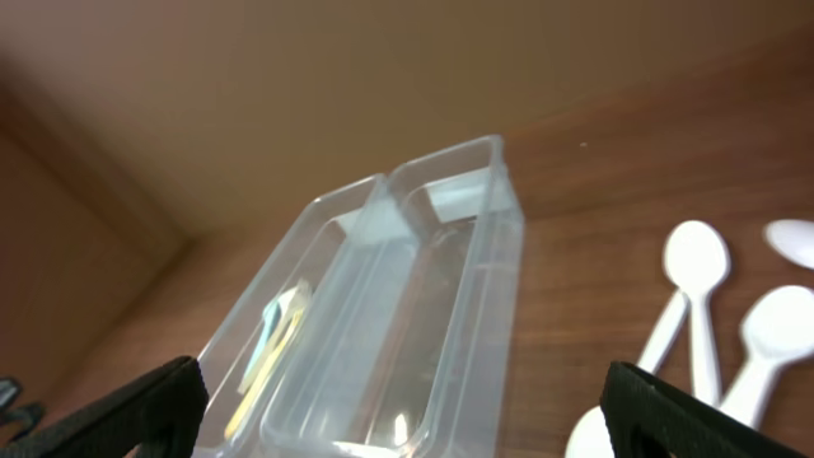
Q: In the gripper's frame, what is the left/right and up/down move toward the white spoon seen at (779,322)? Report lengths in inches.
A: right by 9.1, then down by 3.4
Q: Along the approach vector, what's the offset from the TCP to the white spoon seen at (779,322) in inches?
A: 5.3
